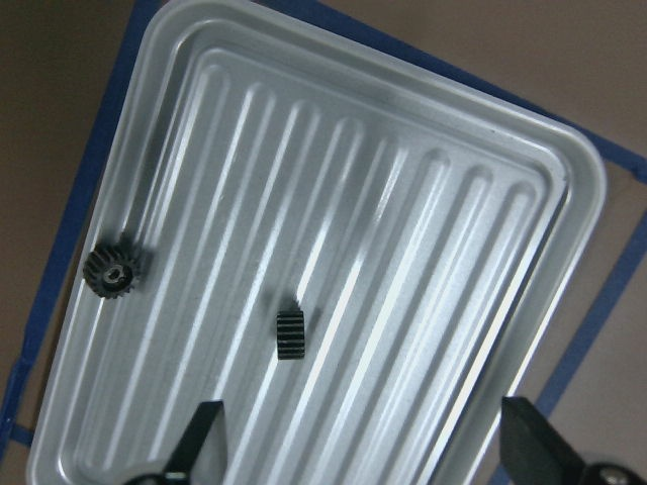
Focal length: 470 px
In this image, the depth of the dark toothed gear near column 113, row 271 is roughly 20 cm.
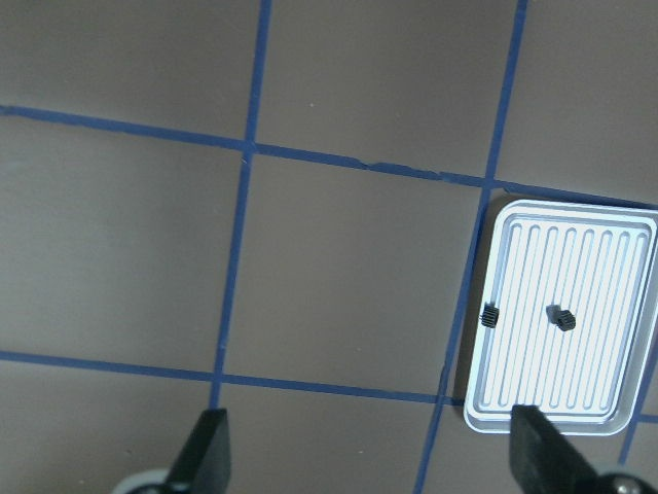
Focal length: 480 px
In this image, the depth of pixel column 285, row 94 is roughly 44 cm.
